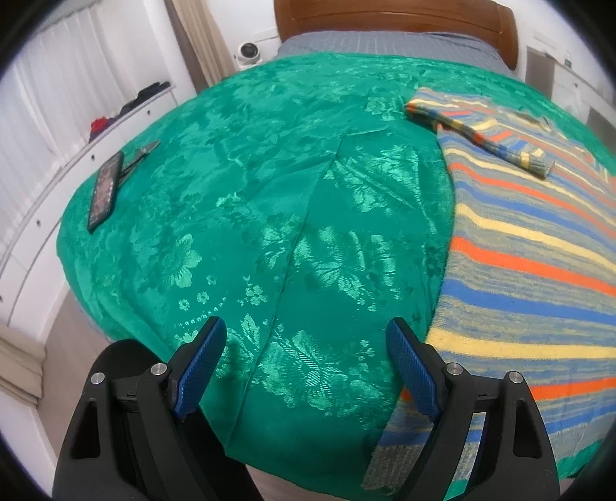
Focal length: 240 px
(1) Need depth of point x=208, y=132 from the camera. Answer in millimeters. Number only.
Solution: 305
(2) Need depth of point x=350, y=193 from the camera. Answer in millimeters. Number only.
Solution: 162
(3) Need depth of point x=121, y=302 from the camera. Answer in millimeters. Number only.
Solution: 158
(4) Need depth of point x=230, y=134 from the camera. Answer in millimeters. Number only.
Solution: 279
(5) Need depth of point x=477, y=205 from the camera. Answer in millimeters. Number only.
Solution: 132
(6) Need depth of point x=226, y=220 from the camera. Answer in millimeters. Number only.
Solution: 173
